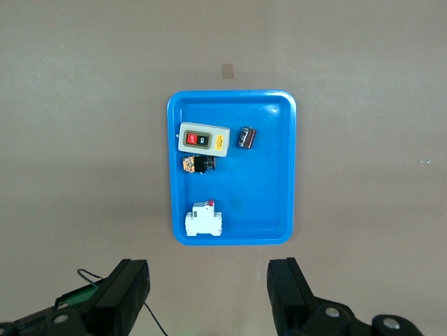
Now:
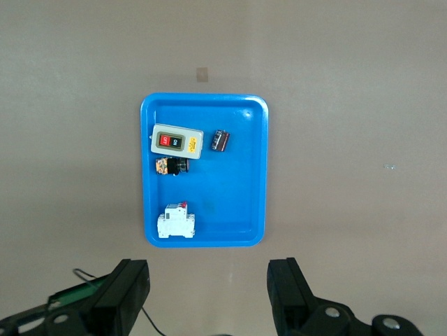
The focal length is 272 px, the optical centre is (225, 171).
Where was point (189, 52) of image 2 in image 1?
[214, 49]
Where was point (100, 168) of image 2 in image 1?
[129, 167]
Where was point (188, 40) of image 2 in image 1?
[213, 36]
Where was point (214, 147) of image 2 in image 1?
[241, 144]
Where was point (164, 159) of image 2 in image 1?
[191, 158]
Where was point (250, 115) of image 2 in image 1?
[277, 111]
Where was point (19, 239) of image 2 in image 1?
[54, 237]
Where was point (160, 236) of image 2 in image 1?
[188, 234]
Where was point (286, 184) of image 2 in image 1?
[315, 181]
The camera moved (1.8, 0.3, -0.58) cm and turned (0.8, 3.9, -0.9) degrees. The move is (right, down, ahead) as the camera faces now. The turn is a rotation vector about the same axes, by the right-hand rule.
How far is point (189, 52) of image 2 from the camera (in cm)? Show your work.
In image 1: (214, 49)
Lens distortion: small
With the camera's turn undone = (214, 49) rotated by (-0.8, -3.9, 0.9) degrees = (197, 53)
Parallax in x = 197 − 189 = 8 px, too small to triangulate
Depth ≈ 56.3 cm
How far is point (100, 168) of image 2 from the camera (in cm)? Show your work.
In image 1: (129, 167)
Lens distortion: small
With the camera's turn undone = (129, 167) rotated by (-0.8, -3.9, 0.9) degrees = (108, 169)
Parallax in x = 108 − 100 = 8 px, too small to triangulate
Depth ≈ 59.3 cm
